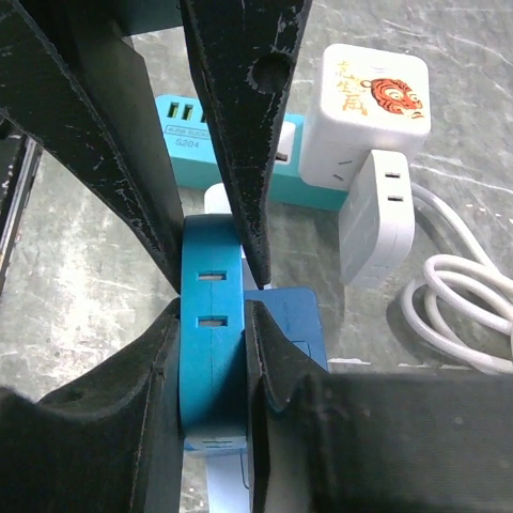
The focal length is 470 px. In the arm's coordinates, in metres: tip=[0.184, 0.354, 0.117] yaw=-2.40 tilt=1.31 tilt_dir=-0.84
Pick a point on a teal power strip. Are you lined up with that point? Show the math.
Teal power strip: at (182, 117)
Where the gripper would land if it went straight down: (221, 312)
Offset right in the image ≈ -0.030 m
Offset up in the image ≈ 0.160 m
Image right, in the arm's axes = (cos(yaw), sin(yaw)) = (cos(-2.40), sin(-2.40)) = (-0.737, -0.675)
Image up, in the arm's axes = (-sin(yaw), cos(yaw)) = (0.675, -0.737)
Move = offset right × image right + offset up × image up = -0.030 × (-0.737, -0.675) + 0.160 × (0.675, -0.737) = (0.130, -0.098) m
New position = tip + move = (0.184, 0.354) + (0.130, -0.098) = (0.314, 0.256) m
Length of the move = √(0.130² + (-0.098)²) = 0.163 m
Lined up (within 0.02 m)? 0.163 ≥ 0.02, so no
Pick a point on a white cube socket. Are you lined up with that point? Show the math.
White cube socket: at (368, 114)
Where the gripper would land if it went straight down: (221, 312)
Offset right in the image ≈ 0.068 m
Offset up in the image ≈ 0.110 m
Image right, in the arm's axes = (cos(yaw), sin(yaw)) = (cos(-2.40), sin(-2.40)) = (-0.737, -0.675)
Image up, in the arm's axes = (-sin(yaw), cos(yaw)) = (0.675, -0.737)
Move = offset right × image right + offset up × image up = 0.068 × (-0.737, -0.675) + 0.110 × (0.675, -0.737) = (0.024, -0.127) m
New position = tip + move = (0.184, 0.354) + (0.024, -0.127) = (0.208, 0.227) m
Length of the move = √(0.024² + (-0.127)²) = 0.129 m
Lined up (within 0.02 m)? 0.129 ≥ 0.02, so no
